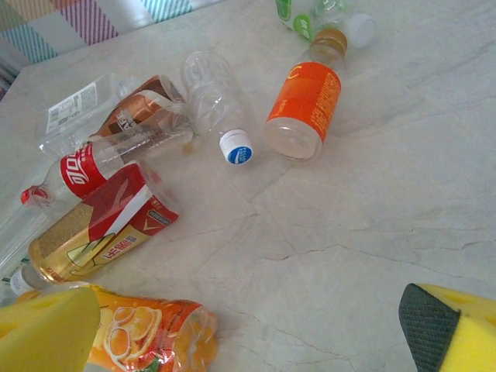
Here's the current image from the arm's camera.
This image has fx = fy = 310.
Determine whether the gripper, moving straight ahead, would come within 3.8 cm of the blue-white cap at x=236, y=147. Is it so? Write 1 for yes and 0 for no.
1
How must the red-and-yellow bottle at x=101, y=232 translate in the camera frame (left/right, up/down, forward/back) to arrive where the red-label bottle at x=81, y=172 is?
Left 5.0 cm, up 6.0 cm, forward 5.9 cm.
